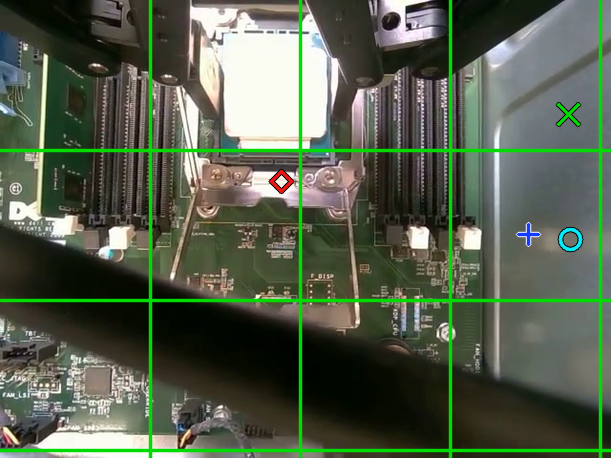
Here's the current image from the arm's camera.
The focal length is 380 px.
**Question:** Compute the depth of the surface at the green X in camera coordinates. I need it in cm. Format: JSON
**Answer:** {"answer_cm": 11.5}

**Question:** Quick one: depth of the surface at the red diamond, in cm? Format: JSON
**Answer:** {"answer_cm": 15.9}

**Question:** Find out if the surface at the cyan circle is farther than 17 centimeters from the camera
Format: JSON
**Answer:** {"answer": false}

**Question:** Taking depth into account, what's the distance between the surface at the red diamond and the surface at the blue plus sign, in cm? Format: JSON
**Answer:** {"answer_cm": 9.6}

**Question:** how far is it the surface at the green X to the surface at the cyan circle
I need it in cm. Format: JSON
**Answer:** {"answer_cm": 3.9}

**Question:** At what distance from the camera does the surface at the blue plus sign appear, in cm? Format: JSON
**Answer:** {"answer_cm": 13.4}

